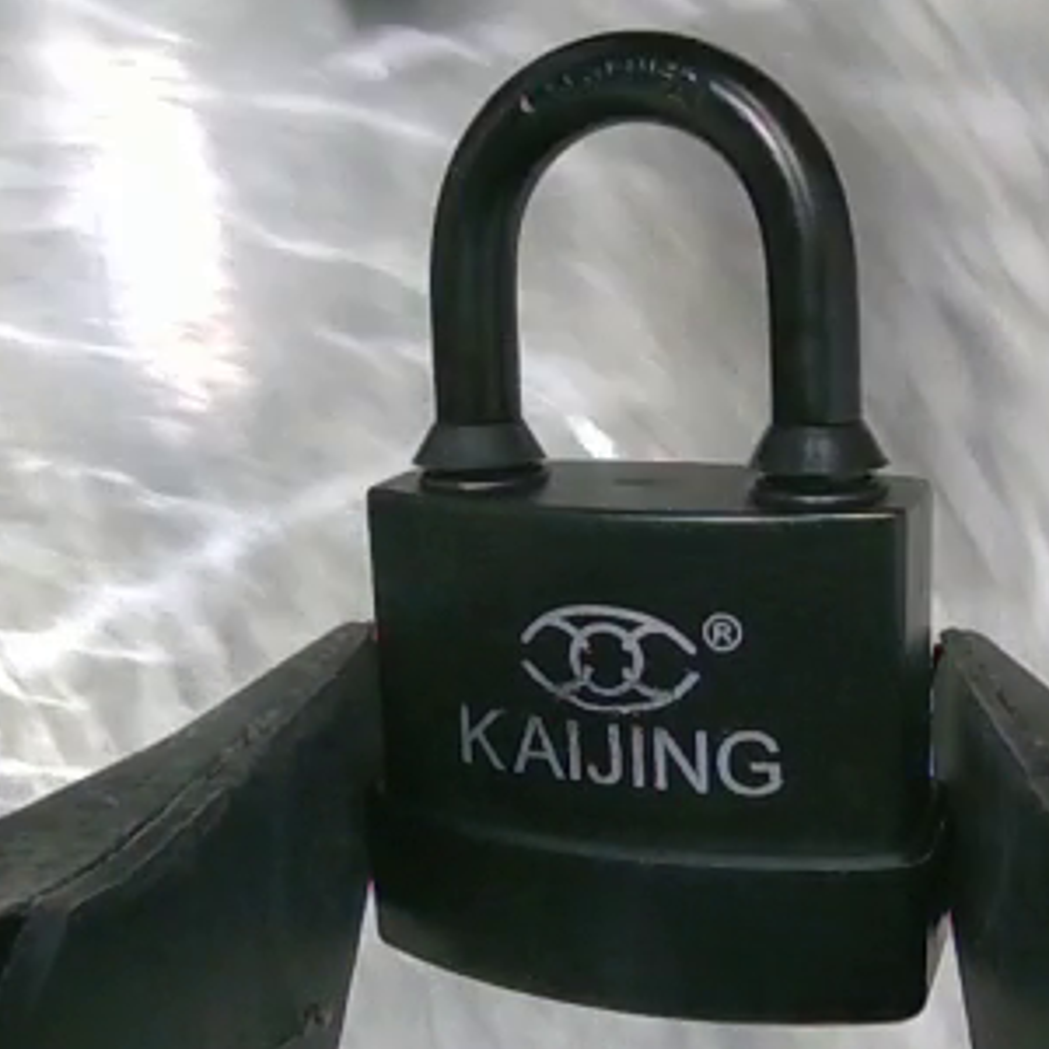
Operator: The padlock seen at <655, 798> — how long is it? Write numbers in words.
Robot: nine centimetres
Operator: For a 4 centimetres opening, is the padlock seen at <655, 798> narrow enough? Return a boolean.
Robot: false
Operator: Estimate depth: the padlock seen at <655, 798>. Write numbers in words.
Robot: twelve centimetres
